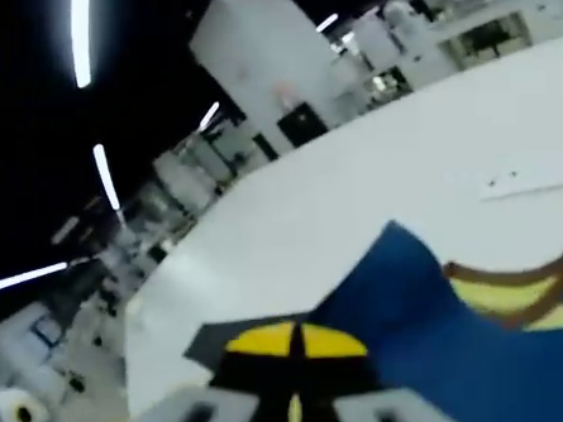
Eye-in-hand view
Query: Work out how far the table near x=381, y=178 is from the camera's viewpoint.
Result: 0.49 meters
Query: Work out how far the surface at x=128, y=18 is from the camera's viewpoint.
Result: 2.02 meters
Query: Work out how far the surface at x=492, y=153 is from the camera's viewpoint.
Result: 0.29 meters
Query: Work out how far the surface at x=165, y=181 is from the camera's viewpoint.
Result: 5.54 meters
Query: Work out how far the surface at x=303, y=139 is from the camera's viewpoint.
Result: 2.62 meters
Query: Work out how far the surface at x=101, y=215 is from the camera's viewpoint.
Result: 4.77 meters
